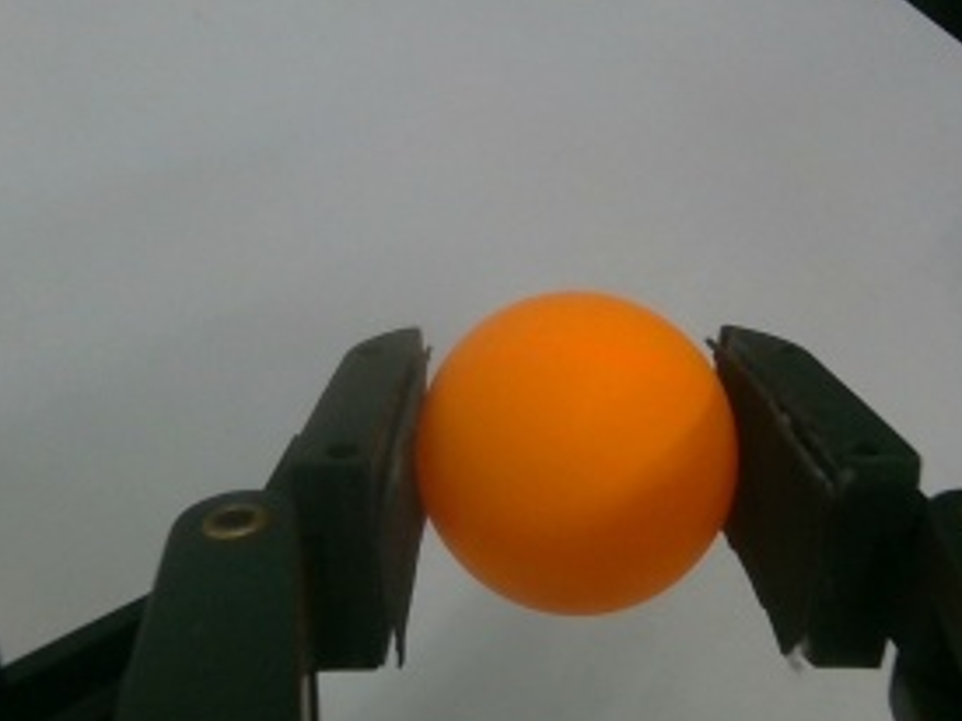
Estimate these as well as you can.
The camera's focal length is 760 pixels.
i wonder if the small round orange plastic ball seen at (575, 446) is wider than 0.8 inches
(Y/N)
Y
